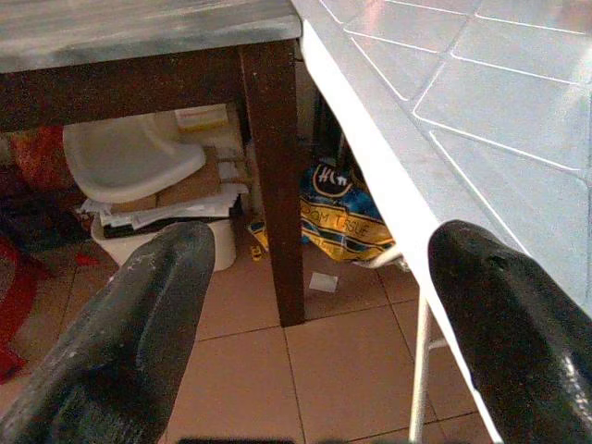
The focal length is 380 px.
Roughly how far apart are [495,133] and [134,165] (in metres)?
0.843

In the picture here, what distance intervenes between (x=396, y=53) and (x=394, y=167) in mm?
153

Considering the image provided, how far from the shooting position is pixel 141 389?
0.205 feet

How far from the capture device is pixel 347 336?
893 millimetres

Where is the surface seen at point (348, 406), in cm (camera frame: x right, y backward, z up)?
(10.9, -79.4, -39.4)

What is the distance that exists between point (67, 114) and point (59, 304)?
2.443ft

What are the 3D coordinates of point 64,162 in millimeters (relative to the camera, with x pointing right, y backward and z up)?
(-590, -948, 150)

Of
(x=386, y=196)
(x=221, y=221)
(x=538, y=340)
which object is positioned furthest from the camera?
(x=221, y=221)

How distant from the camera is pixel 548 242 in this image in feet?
0.548

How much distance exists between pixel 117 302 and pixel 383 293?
949 millimetres

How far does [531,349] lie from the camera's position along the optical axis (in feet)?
0.206

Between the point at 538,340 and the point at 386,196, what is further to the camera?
the point at 386,196

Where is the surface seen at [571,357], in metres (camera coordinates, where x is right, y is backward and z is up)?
(0.042, -0.057, -0.021)

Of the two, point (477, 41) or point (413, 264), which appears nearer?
point (413, 264)

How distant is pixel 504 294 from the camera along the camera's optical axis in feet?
0.228

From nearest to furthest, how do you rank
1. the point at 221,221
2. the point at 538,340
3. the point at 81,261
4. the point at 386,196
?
the point at 538,340 → the point at 386,196 → the point at 221,221 → the point at 81,261

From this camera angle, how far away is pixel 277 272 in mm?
742

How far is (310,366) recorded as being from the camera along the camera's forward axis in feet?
2.790

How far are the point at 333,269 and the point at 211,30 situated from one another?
29.31 inches

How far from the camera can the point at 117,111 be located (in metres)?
0.430

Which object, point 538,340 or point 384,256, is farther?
point 384,256

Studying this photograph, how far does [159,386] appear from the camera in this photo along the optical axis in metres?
0.068

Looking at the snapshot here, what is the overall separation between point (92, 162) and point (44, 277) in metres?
0.385
